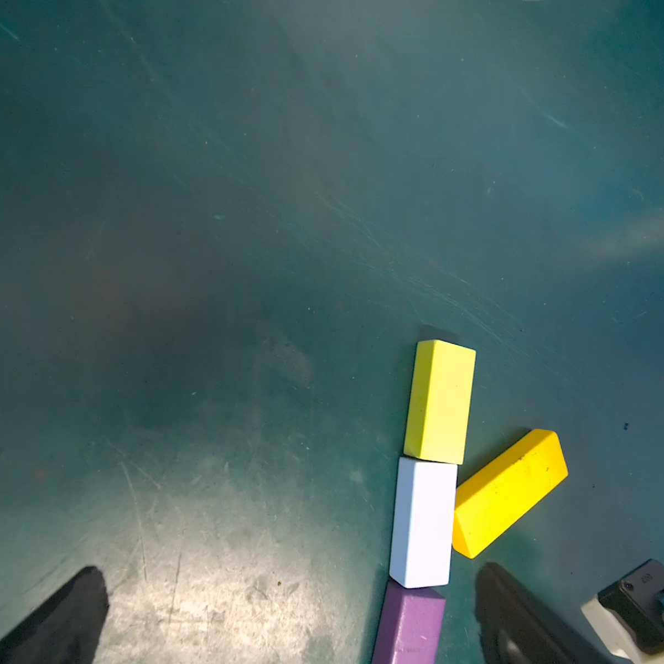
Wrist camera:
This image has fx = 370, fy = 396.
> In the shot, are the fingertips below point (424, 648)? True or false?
False.
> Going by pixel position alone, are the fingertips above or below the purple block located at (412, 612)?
In the photo, the fingertips are above the purple block located at (412, 612).
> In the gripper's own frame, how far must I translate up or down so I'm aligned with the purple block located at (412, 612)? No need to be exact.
For the arm to point straight at the purple block located at (412, 612), its up/down shift in the gripper's own frame is 10 cm down.
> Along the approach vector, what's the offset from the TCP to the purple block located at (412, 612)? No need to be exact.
Depth-wise, along the approach, the purple block located at (412, 612) lies in front of the fingers by 5 cm.
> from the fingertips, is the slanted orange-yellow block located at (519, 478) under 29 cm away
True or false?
True.
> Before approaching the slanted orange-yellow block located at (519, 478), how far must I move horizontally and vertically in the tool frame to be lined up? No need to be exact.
The in-plane displacement from the gripper axis to the slanted orange-yellow block located at (519, 478) amounts to 14 cm to the right and 7 cm down.
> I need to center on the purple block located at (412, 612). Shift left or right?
With the gripper as reference, the purple block located at (412, 612) sits to the right.
